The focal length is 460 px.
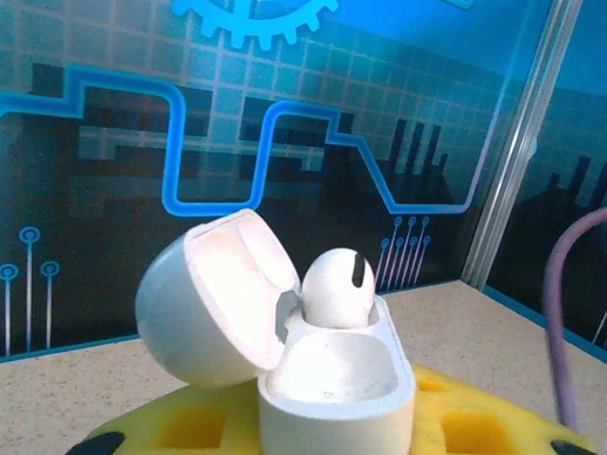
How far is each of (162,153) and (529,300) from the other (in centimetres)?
73.6

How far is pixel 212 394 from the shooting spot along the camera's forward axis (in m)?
0.07

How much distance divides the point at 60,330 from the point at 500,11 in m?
0.79

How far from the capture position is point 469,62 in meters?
0.73

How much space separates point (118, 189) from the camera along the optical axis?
0.50 m

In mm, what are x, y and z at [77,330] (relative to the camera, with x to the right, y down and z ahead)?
(-257, 117, 535)

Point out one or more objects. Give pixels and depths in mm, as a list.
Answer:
- white charging case [335, 411]: 52 mm

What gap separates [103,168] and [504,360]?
59.0cm

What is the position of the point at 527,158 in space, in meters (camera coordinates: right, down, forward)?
(0.435, -0.133, 0.856)

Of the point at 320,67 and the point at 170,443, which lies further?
the point at 320,67

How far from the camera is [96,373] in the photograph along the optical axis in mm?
480

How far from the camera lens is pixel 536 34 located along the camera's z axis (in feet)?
2.60

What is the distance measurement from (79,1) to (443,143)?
0.57 meters

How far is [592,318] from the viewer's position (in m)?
0.78

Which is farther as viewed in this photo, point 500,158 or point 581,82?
point 500,158

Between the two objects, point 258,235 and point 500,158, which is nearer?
point 258,235

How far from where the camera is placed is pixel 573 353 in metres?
0.71

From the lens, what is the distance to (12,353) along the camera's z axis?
1.650 feet
